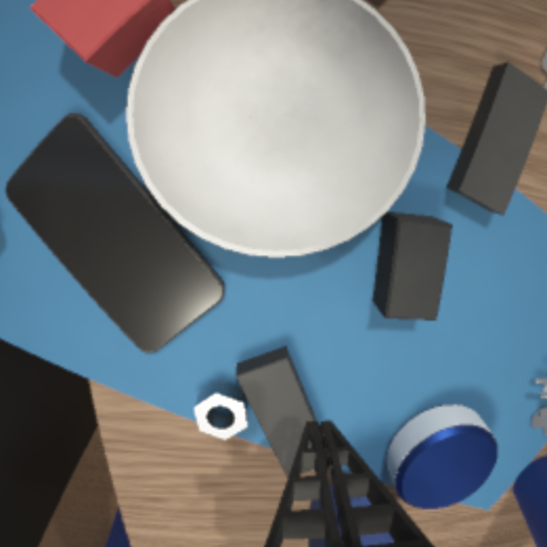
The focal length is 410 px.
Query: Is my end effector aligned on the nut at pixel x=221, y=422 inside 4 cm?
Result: Nope.
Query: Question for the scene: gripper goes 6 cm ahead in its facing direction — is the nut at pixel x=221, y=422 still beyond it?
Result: Yep.
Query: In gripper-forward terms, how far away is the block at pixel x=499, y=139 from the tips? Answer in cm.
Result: About 8.1 cm.
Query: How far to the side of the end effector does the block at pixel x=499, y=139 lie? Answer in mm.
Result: Right by 114 mm.
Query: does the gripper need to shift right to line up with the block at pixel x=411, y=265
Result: Yep.
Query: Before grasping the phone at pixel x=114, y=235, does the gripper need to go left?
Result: Yep.
